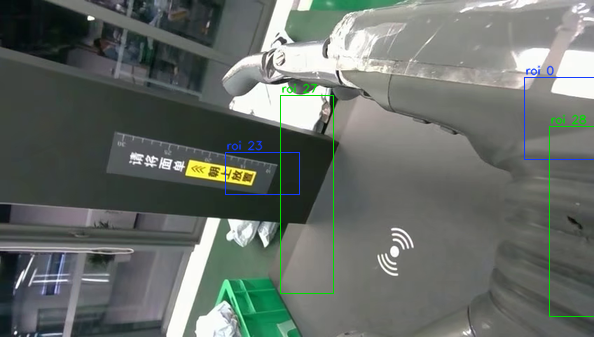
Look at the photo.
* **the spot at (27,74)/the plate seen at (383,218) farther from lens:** The plate seen at (383,218)
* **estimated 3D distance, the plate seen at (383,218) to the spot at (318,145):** 5.6 inches
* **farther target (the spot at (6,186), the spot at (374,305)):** The spot at (374,305)
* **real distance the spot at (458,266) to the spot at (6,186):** 18.0 inches
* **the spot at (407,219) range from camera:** 13.8 inches
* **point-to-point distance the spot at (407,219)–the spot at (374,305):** 4.6 inches
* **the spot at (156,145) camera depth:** 13.7 inches
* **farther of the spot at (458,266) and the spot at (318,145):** The spot at (318,145)
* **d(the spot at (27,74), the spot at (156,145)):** 5.0 inches
